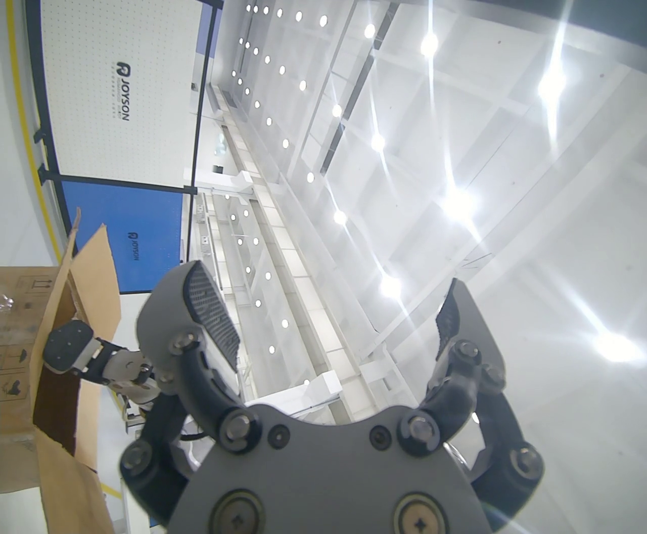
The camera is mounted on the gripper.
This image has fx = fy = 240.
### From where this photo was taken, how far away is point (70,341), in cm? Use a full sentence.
Point (70,341) lies at roughly 25.1 centimeters from the camera.

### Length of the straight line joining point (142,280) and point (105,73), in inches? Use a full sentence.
Going straight from point (142,280) to point (105,73) covers 82.3 inches.

